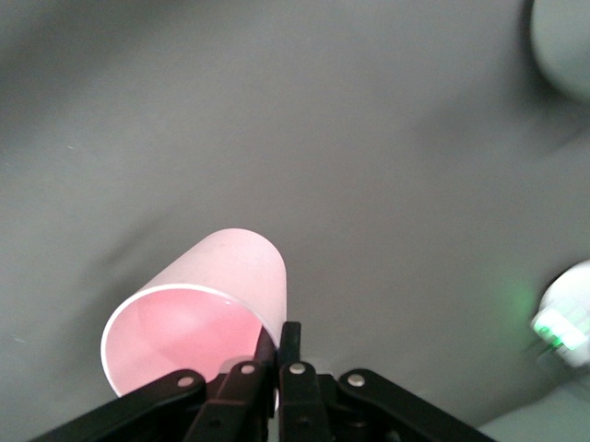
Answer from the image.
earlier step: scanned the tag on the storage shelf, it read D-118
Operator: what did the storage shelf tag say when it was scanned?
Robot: the shelf tag read D-118.
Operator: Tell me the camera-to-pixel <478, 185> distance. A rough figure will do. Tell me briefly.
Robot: Roughly 59 centimetres.
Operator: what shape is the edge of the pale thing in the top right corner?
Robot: its visible edge is curved and rounded.
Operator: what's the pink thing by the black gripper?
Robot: a pink cup
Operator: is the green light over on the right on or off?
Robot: it's on.
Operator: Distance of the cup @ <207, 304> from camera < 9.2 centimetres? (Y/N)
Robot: N
